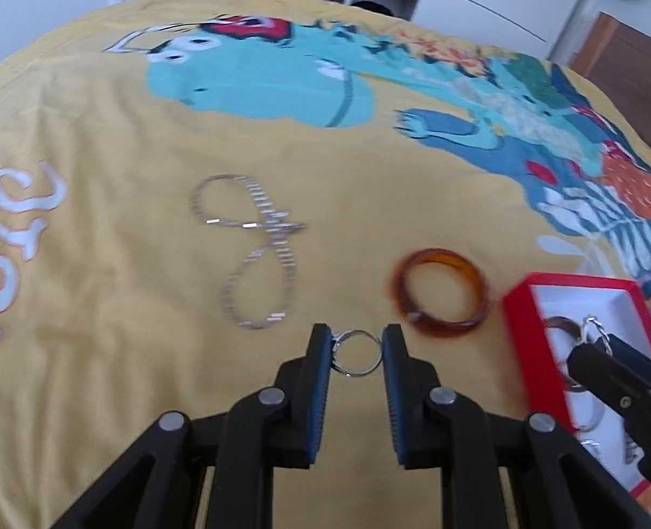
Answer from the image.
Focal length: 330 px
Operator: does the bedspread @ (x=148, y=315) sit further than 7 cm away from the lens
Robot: Yes
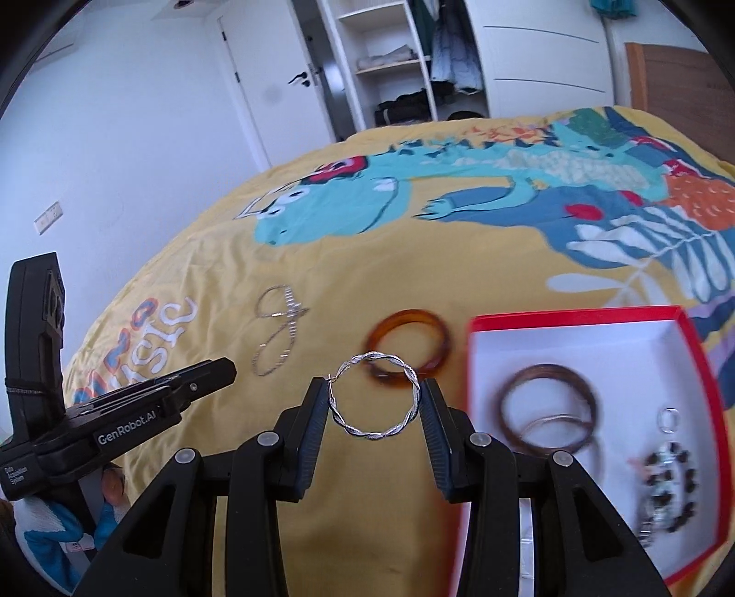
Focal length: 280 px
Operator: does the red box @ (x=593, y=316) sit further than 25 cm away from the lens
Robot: No
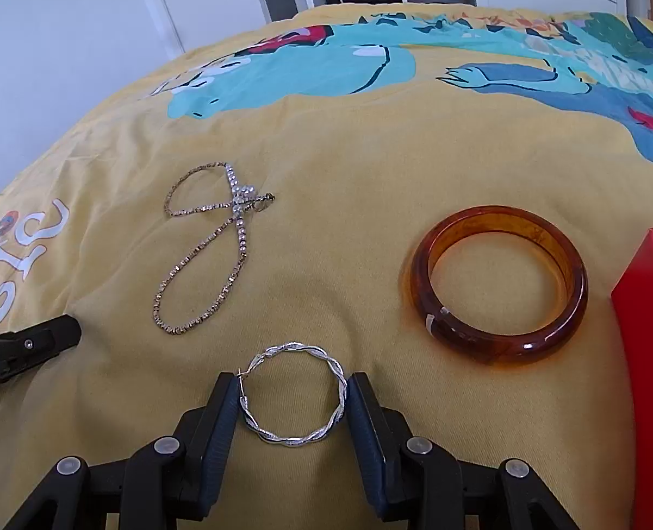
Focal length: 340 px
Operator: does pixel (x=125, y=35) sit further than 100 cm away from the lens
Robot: Yes
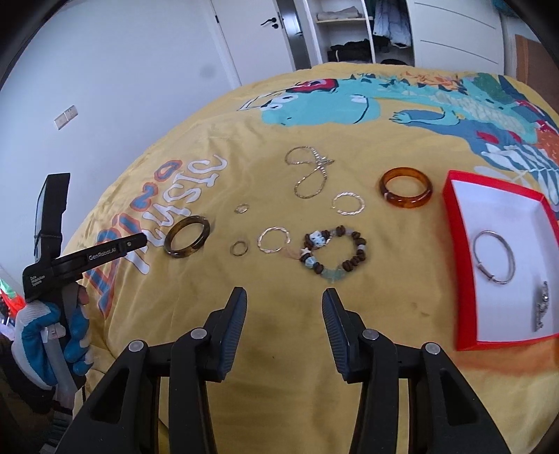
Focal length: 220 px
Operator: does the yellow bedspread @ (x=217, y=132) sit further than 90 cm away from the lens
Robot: No
